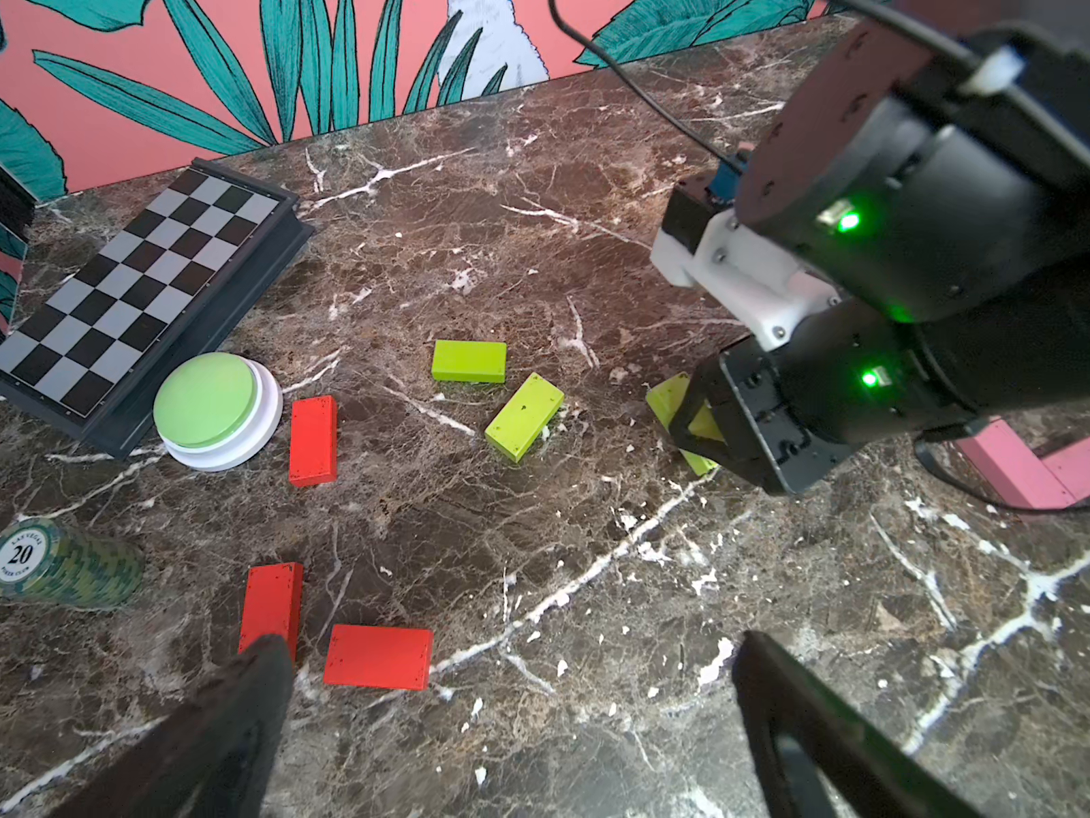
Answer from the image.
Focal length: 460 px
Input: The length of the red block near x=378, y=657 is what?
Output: close to 6.1 centimeters
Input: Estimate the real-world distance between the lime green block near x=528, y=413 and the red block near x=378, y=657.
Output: Just about 17.5 centimeters.
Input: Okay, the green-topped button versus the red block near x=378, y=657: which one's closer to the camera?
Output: Closer: the red block
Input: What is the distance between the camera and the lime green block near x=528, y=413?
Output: Looks like 33.8 centimeters.
